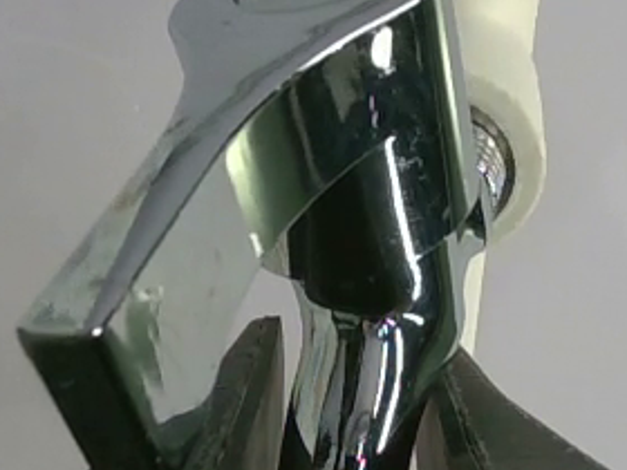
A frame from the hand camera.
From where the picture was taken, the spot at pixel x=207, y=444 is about 9.2 cm away.
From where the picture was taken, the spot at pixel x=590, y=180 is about 57.6 cm away.
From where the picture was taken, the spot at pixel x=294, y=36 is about 9.9 cm away.
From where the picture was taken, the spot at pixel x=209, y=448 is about 9.1 cm away.
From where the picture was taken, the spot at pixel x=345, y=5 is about 10.2 cm away.
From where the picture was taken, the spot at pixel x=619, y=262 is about 58.9 cm away.
